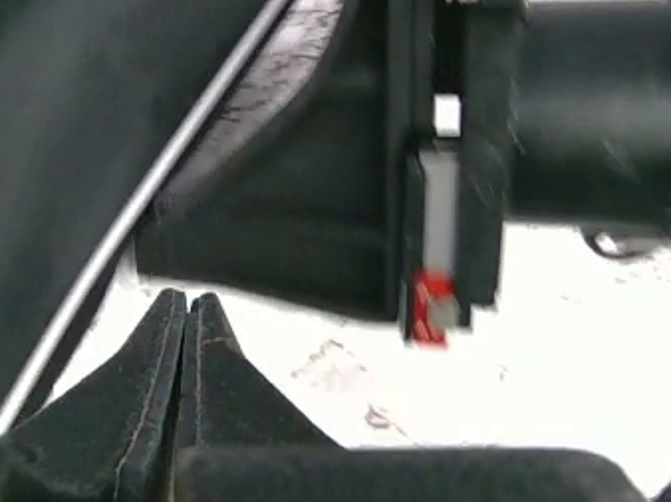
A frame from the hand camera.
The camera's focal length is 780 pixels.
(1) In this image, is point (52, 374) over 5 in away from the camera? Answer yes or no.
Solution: yes
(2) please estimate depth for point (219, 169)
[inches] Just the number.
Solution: 8.3
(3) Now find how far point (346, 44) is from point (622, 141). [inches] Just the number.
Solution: 2.5
